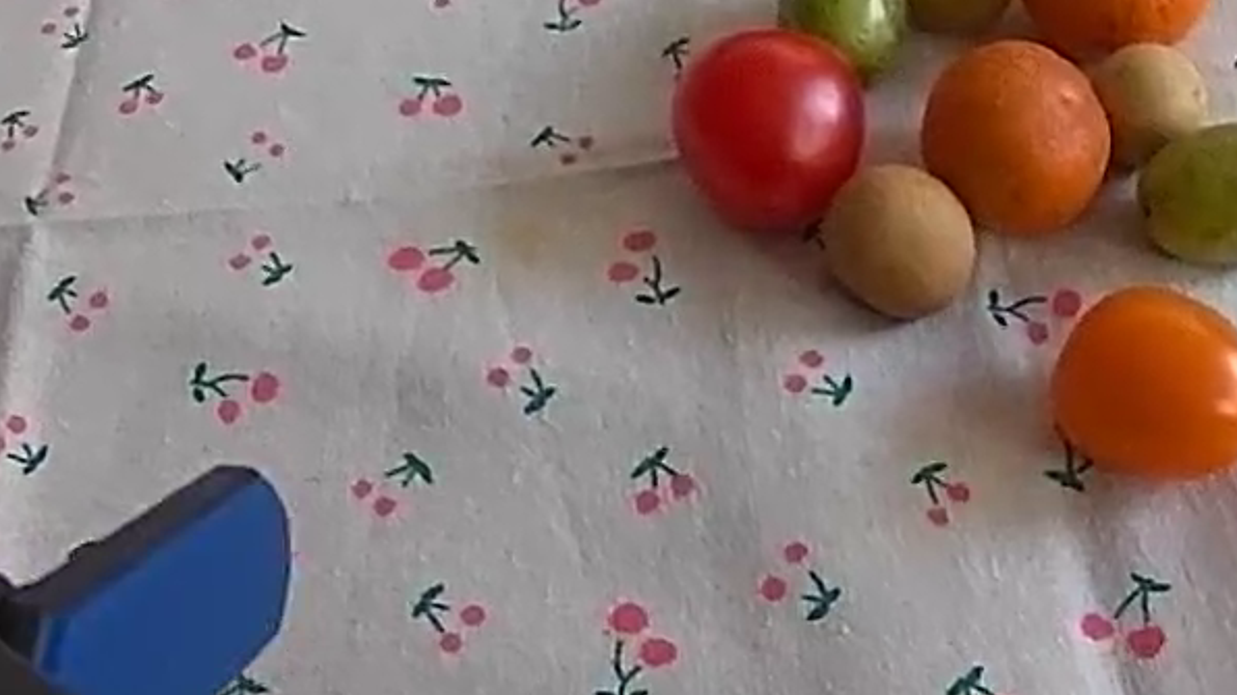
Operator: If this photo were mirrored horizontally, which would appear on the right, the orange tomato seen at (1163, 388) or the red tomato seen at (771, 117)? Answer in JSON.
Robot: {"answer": "the red tomato"}
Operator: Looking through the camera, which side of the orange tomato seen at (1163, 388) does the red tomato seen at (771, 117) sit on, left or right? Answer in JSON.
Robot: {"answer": "left"}
